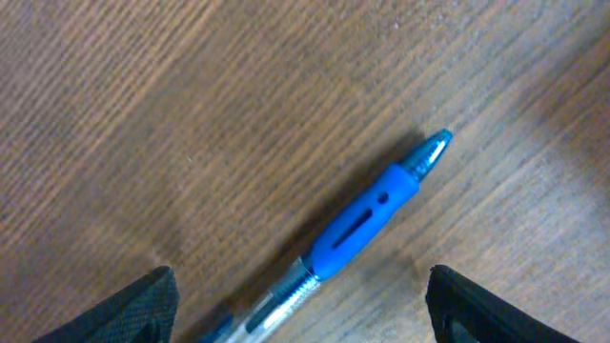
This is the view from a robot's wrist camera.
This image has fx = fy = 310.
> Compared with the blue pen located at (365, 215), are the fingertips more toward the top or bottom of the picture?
Bottom
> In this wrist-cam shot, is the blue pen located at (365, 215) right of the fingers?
Yes
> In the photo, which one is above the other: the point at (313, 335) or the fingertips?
The fingertips
